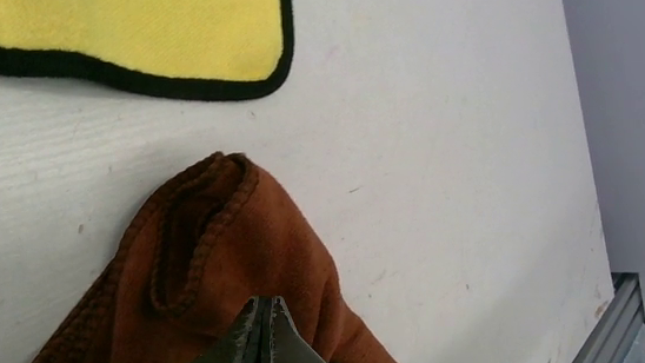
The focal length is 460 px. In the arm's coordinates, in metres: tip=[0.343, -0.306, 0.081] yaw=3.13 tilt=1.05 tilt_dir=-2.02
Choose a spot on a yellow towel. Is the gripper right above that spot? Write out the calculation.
Yellow towel: pixel (184, 19)
Where the gripper would land: (214, 294)
Offset right in the picture ≈ 0.001 m
Offset up in the picture ≈ 0.123 m
Picture right, in the arm's axes = (cos(yaw), sin(yaw)) = (cos(3.13), sin(3.13)) = (-1.000, 0.012)
Picture up, in the arm's axes = (-sin(yaw), cos(yaw)) = (-0.012, -1.000)
Move = offset right × picture right + offset up × picture up = 0.001 × (-1.000, 0.012) + 0.123 × (-0.012, -1.000) = (-0.002, -0.123) m
New position = tip + move = (0.343, -0.306) + (-0.002, -0.123) = (0.341, -0.429) m
Distance to move = √((-0.002)² + (-0.123)²) = 0.123 m
Lined up (within 0.02 m)? 0.123 ≥ 0.02, so no
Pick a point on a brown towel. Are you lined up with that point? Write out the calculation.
Brown towel: pixel (220, 237)
Where the gripper would land: (214, 294)
Offset right in the picture ≈ 0.001 m
Offset up in the picture ≈ 0.022 m
Picture right, in the arm's axes = (cos(yaw), sin(yaw)) = (cos(3.13), sin(3.13)) = (-1.000, 0.012)
Picture up, in the arm's axes = (-sin(yaw), cos(yaw)) = (-0.012, -1.000)
Move = offset right × picture right + offset up × picture up = 0.001 × (-1.000, 0.012) + 0.022 × (-0.012, -1.000) = (-0.001, -0.022) m
New position = tip + move = (0.343, -0.306) + (-0.001, -0.022) = (0.342, -0.328) m
Distance to move = √((-0.001)² + (-0.022)²) = 0.022 m
Lined up (within 0.02 m)? 0.022 ≥ 0.02, so no
